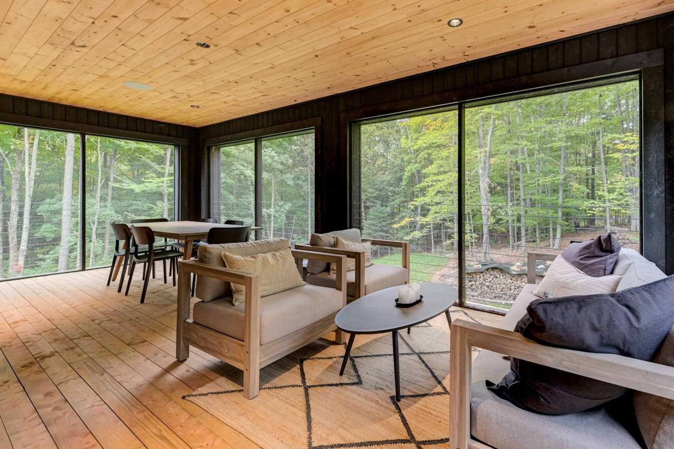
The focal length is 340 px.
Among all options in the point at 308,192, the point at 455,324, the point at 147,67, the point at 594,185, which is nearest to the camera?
the point at 455,324

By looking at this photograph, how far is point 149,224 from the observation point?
4609mm

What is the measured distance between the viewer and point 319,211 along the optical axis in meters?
4.69

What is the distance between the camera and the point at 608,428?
3.29 feet

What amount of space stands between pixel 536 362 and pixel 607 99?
286 cm

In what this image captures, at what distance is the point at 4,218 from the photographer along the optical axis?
4.60 m

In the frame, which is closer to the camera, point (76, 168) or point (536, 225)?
point (536, 225)

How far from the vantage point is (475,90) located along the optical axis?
3340 millimetres

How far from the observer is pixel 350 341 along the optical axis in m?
2.09

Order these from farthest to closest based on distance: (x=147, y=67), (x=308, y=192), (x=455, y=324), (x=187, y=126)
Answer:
(x=187, y=126), (x=308, y=192), (x=147, y=67), (x=455, y=324)

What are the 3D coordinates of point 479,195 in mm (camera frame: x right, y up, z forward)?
(1458, 296, 3453)

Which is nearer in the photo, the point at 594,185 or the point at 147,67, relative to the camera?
the point at 594,185

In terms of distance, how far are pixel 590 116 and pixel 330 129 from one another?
2808 mm

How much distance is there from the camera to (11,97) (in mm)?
4473

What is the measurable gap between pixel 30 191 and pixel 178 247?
7.95ft

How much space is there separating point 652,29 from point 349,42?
90.7 inches

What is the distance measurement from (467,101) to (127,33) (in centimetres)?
314

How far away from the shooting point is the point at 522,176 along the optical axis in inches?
126

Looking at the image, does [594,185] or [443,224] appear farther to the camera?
[443,224]

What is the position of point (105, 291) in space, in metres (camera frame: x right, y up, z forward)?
(-2.82, -0.81, 4.12)

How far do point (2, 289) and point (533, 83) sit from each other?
20.8 feet

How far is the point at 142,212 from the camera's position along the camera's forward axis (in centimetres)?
600

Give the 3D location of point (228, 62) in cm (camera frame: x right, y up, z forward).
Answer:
(-109, 163, 339)
